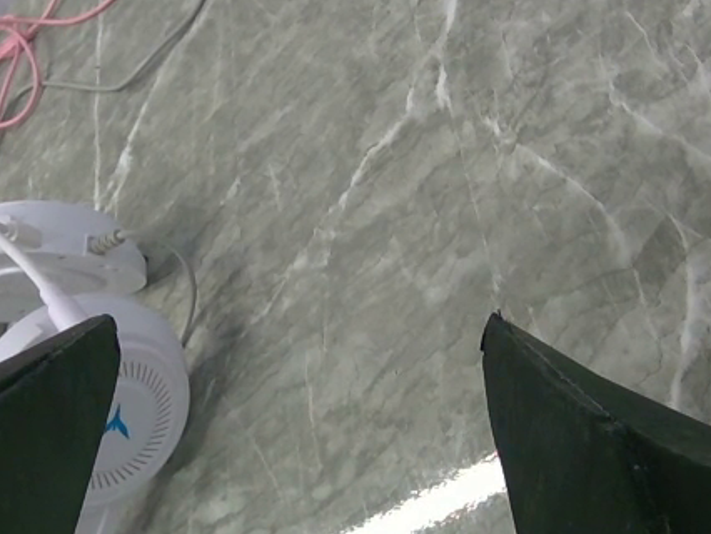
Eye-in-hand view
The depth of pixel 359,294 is 28.7 centimetres.
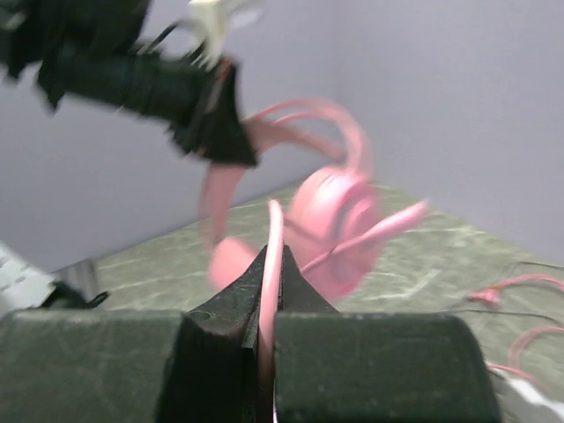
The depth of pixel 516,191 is 63.8 centimetres.
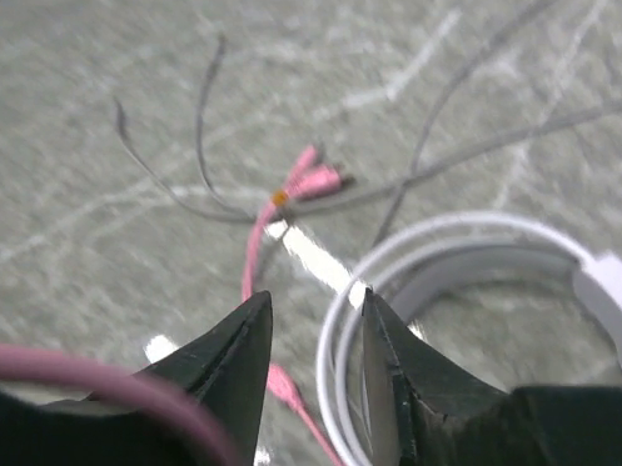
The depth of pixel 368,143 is 38.3 centimetres.
